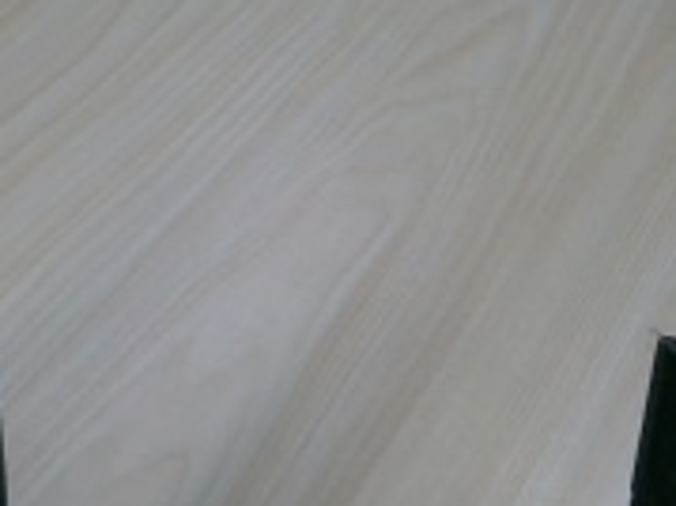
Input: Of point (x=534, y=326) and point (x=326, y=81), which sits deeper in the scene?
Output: point (x=326, y=81)
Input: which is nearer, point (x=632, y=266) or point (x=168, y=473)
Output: point (x=168, y=473)
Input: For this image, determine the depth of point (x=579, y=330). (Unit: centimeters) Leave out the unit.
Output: 28.1
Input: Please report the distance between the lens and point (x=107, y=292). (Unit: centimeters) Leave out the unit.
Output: 26.1
